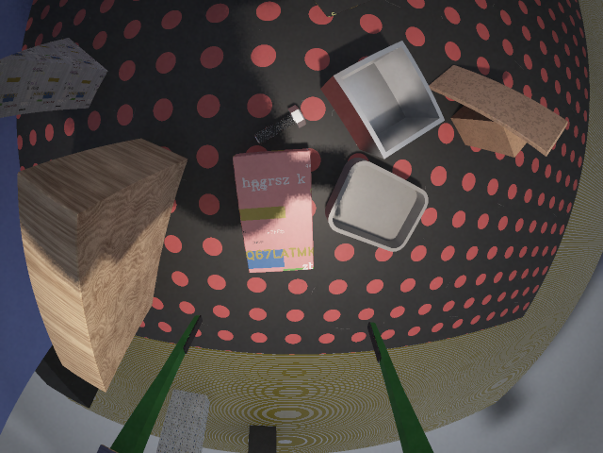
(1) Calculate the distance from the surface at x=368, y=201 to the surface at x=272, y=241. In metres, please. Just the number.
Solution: 0.112
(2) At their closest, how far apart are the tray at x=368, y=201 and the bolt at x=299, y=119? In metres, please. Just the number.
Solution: 0.058
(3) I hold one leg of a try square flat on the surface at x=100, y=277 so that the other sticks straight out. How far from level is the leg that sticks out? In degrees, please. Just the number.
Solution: 0
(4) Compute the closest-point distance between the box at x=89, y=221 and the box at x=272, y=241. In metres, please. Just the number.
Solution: 0.054
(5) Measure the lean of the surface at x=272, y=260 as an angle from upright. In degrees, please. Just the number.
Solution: 90
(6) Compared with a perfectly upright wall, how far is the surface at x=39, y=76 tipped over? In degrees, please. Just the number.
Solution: 0
